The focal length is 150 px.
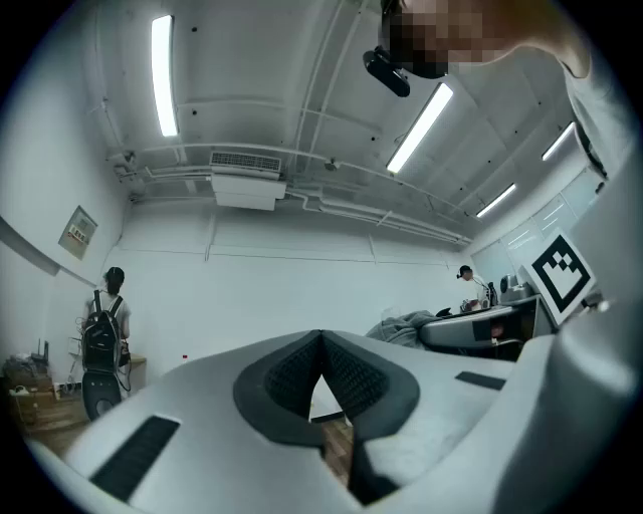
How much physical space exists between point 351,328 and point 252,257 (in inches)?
67.36

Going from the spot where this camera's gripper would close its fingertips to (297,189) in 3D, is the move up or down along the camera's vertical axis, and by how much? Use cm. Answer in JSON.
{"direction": "up", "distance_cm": 103.2}

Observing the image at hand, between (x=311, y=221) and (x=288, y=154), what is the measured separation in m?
1.186

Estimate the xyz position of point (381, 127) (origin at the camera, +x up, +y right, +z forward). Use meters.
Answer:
(2.129, 0.997, 1.963)

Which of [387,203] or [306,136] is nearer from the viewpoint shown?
[306,136]

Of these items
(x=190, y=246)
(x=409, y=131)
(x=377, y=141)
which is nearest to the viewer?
(x=409, y=131)

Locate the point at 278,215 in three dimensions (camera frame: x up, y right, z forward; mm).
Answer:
(721, -732, 2544)

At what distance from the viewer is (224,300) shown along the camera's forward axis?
5.441 ft

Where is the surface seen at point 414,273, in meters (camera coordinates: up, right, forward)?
(-0.361, 1.979, 2.907)

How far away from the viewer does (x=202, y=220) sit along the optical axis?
2.022 meters

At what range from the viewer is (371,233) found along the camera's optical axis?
305.0cm

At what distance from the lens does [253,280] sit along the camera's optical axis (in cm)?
189.7

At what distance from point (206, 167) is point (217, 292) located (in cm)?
176.4

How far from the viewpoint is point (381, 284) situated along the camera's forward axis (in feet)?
8.228

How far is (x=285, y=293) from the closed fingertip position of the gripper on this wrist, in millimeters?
1953

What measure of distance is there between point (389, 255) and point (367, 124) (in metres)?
2.395

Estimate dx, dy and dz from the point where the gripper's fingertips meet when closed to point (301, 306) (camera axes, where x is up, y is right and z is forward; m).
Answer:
(-0.610, -0.257, 1.826)

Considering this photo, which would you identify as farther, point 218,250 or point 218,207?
point 218,207

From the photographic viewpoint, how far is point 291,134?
181.6 cm

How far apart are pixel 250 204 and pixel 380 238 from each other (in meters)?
2.540

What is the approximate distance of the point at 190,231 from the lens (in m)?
1.880

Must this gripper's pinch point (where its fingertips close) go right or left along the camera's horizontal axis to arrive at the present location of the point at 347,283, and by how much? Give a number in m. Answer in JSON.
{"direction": "right", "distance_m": 0.400}

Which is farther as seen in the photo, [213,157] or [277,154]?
[277,154]

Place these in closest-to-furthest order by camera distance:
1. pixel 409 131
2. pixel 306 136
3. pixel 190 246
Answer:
pixel 409 131 → pixel 190 246 → pixel 306 136

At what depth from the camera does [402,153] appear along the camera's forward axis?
1.594 m

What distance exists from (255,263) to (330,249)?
119.7 centimetres

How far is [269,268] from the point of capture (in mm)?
2044
